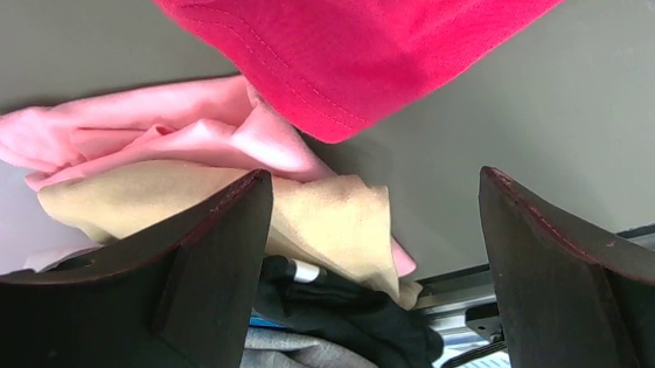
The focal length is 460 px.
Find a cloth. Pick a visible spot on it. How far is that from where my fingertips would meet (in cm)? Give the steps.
Where the fingertips would meet: at (373, 180), depth ≈ 14.9 cm
Cloth: at (334, 310), depth ≈ 22.7 cm
Forward = object depth - fingertip depth = 22.7 - 14.9 = 7.8 cm
Right of the fingertips ≈ -1.9 cm
Down from the fingertips ≈ 7.5 cm
Total distance = sqrt(forward^2 + right^2 + down^2) = sqrt(7.8^2 + (-1.9)^2 + 7.5^2) = 11.0 cm
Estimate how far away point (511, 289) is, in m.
0.113
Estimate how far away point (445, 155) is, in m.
0.233
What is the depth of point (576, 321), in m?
0.076
